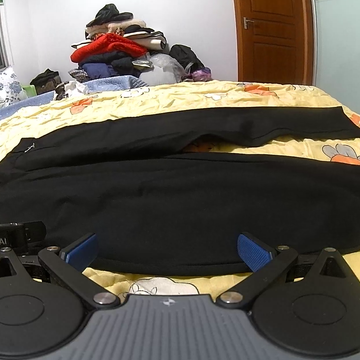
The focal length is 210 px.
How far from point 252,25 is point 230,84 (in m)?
2.029

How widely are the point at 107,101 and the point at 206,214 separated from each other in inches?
23.53

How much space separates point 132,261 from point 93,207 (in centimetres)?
9.4

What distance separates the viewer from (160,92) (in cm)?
65.7

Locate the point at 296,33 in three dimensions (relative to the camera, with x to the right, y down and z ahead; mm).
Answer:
(1425, -1771, 1861)

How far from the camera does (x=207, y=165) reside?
28.8 centimetres

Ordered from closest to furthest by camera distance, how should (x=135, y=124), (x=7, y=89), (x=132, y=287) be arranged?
1. (x=132, y=287)
2. (x=135, y=124)
3. (x=7, y=89)

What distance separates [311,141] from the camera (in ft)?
1.068

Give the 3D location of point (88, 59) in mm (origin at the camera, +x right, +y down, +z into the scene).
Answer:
(-871, -1179, 1714)

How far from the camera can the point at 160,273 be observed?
167 millimetres

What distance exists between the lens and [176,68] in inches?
77.29

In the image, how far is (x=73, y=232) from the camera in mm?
205

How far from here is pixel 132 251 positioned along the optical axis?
7.30 inches

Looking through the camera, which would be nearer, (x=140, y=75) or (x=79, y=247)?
(x=79, y=247)

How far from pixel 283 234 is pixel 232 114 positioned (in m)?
0.307

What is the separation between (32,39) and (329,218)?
3655mm

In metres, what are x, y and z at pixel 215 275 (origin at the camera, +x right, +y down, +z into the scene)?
(0.030, 0.079, 0.163)

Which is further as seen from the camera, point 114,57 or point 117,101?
point 114,57

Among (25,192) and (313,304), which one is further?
(25,192)

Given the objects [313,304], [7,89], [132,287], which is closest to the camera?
[313,304]

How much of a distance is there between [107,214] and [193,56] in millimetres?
2328

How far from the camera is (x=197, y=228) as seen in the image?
20.3cm

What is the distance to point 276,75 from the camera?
2.228m
